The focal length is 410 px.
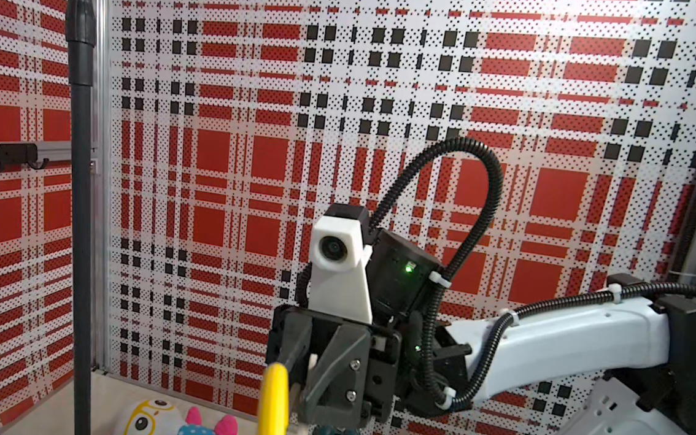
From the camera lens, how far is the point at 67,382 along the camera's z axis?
0.758m

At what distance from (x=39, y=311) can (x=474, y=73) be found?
34.57 inches

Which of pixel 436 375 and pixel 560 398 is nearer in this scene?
pixel 436 375

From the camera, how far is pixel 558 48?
70.6 centimetres

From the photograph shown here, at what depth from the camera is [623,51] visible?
702 mm

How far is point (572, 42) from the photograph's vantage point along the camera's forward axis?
0.704 meters

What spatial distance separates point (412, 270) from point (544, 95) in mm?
467

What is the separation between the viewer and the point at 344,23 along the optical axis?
28.29 inches

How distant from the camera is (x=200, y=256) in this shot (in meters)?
0.811

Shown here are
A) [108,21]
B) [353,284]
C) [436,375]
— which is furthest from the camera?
[108,21]

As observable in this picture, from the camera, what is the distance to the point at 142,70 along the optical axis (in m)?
0.759

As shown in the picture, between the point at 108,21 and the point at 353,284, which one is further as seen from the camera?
the point at 108,21

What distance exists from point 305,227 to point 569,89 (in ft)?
1.484

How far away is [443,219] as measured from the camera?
0.755 metres

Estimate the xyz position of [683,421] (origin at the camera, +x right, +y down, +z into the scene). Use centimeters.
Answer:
(30.1, 18.0, 44.3)

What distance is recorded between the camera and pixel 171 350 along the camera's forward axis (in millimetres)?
853

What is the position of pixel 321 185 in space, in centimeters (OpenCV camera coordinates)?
(-5.3, -5.3, 76.5)

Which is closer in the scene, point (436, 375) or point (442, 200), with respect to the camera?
point (436, 375)

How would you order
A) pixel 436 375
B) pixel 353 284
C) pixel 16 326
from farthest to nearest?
pixel 16 326, pixel 436 375, pixel 353 284

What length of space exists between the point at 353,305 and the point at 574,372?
256 millimetres

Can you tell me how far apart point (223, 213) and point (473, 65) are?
489 millimetres

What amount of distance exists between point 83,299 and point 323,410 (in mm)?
397

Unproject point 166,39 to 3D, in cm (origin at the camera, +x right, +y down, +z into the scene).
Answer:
(-34.3, -31.4, 74.5)
